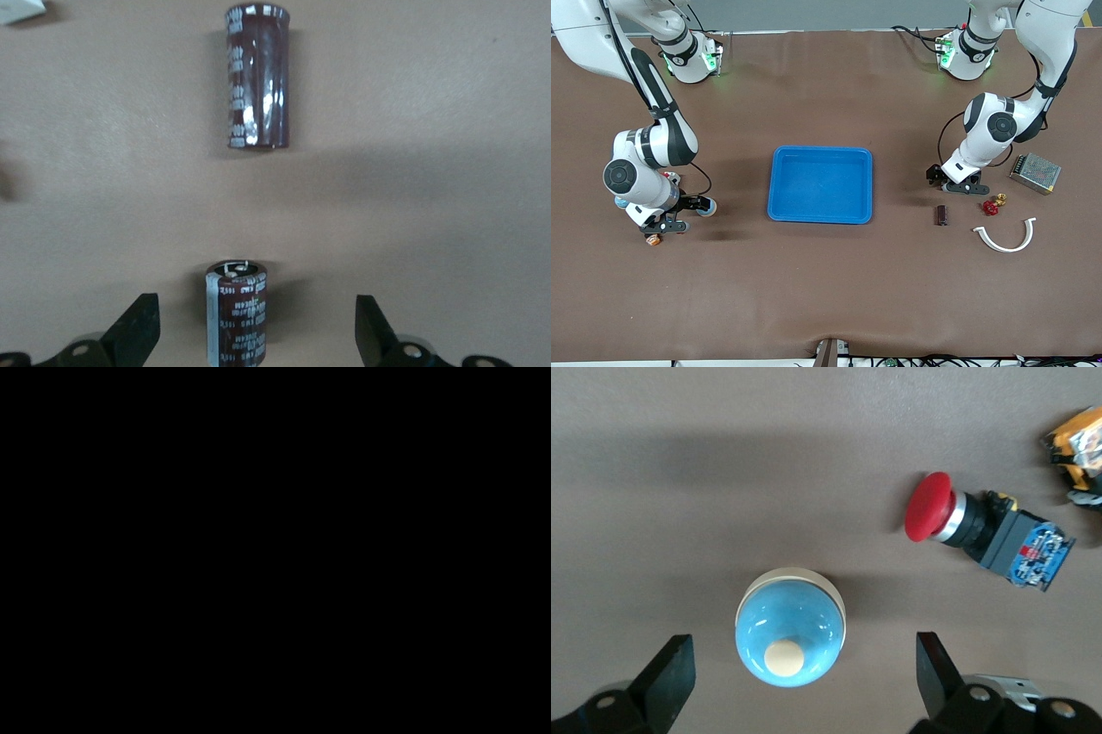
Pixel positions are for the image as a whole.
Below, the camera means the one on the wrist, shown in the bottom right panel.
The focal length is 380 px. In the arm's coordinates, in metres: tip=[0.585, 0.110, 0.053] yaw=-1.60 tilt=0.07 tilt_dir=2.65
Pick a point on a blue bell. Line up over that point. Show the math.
Blue bell: pixel (790, 627)
Going straight down, the gripper lands at: (809, 609)
Offset right in the image ≈ -0.010 m
Offset up in the image ≈ -0.007 m
Image right, in the arm's axes = (cos(yaw), sin(yaw)) = (cos(-1.60), sin(-1.60)) = (-0.029, -1.000)
Image up, in the arm's axes = (-sin(yaw), cos(yaw)) = (1.000, -0.029)
Move = offset right × image right + offset up × image up = -0.010 × (-0.029, -1.000) + (-0.007) × (1.000, -0.029) = (-0.007, 0.010) m
Goal = tip + move = (0.585, 0.110) + (-0.007, 0.010) = (0.578, 0.120) m
Distance to move = √((-0.007)² + 0.010²) = 0.012 m
Already lined up (within 0.02 m)? 0.012 < 0.02, so yes
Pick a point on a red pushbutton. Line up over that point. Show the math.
Red pushbutton: pixel (983, 531)
Going straight down, the gripper lands at: (809, 609)
Offset right in the image ≈ 0.088 m
Offset up in the image ≈ 0.039 m
Image right, in the arm's axes = (cos(yaw), sin(yaw)) = (cos(-1.60), sin(-1.60)) = (-0.029, -1.000)
Image up, in the arm's axes = (-sin(yaw), cos(yaw)) = (1.000, -0.029)
Move = offset right × image right + offset up × image up = 0.088 × (-0.029, -1.000) + 0.039 × (1.000, -0.029) = (0.036, -0.089) m
Goal = tip + move = (0.585, 0.110) + (0.036, -0.089) = (0.621, 0.021) m
Distance to move = √(0.036² + (-0.089)²) = 0.096 m
Already lined up (within 0.02 m)? 0.096 ≥ 0.02, so no
